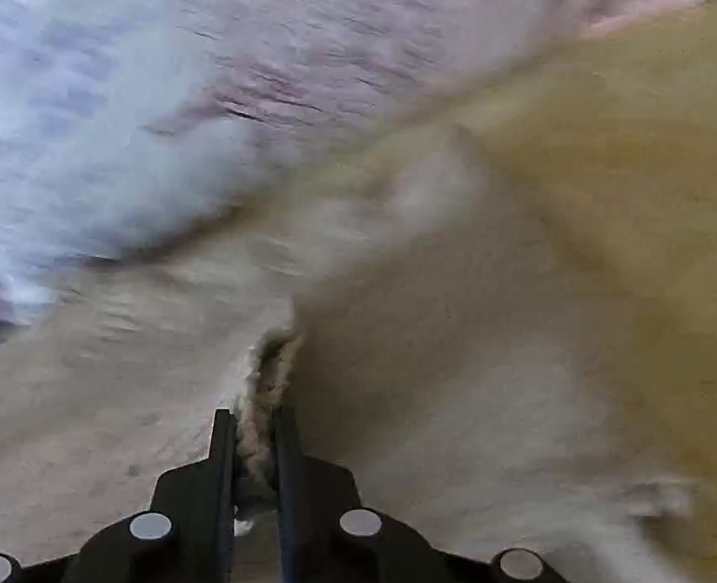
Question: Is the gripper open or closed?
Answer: Mostly closed, pinching beige cloth

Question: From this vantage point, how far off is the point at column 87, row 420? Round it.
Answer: 20 centimetres

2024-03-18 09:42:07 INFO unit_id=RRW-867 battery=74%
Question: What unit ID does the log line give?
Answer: The log line gives the unit ID as RRW-867.

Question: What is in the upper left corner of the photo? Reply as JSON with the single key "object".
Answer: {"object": "soft-looking white and pinkish material, blurry"}

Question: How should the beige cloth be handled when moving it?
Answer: Lift slowly, keeping a firm pinch

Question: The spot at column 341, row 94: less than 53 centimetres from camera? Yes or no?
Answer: yes

